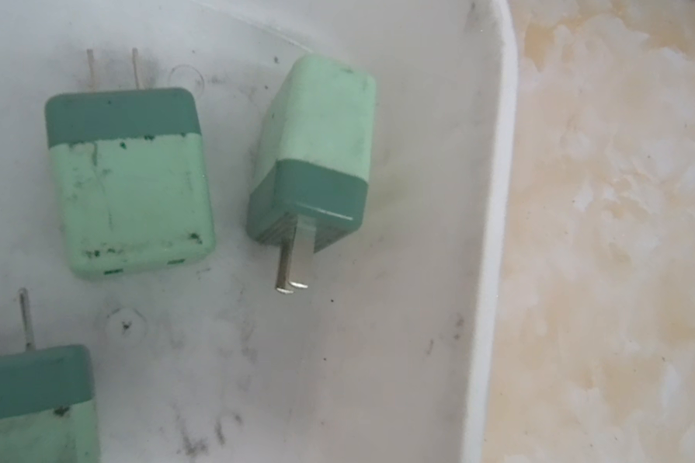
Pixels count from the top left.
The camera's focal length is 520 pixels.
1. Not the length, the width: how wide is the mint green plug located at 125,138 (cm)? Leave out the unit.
4
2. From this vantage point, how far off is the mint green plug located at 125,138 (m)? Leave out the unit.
0.14
